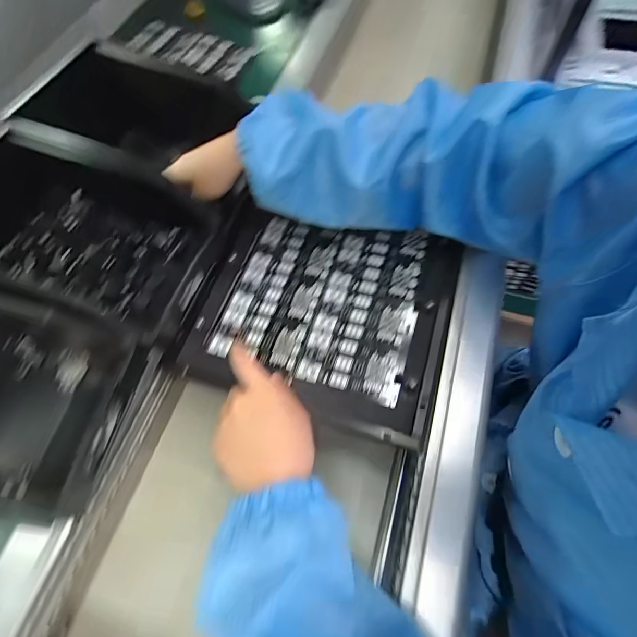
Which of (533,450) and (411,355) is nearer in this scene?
(533,450)

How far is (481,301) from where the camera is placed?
17.52 inches

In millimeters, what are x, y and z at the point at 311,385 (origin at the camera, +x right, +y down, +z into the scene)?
(-7, 69, 386)

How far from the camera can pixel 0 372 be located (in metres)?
0.392

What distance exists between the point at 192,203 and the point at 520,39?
35.30 inches

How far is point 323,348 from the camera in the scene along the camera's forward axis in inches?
16.15

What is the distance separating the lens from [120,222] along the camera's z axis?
0.453 metres

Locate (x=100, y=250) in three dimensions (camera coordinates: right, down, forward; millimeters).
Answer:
(-247, -77, 426)

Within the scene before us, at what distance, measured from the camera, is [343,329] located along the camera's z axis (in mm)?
415

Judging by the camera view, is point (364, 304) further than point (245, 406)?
Yes

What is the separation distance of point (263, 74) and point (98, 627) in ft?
3.031

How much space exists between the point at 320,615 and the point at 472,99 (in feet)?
1.331

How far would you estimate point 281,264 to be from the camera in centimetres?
46.5

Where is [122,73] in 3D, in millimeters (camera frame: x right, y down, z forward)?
(-247, -309, 475)

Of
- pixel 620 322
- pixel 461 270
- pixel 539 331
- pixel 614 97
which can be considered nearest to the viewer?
pixel 620 322

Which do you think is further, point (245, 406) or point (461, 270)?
point (461, 270)

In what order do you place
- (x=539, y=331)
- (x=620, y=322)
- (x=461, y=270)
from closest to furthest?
1. (x=620, y=322)
2. (x=539, y=331)
3. (x=461, y=270)

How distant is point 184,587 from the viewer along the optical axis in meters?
0.472

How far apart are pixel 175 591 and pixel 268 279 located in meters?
0.402

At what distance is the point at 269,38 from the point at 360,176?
2.334ft

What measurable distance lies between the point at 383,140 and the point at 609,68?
0.623 meters

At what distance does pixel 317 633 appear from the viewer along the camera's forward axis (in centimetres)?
20.4

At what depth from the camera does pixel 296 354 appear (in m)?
0.409
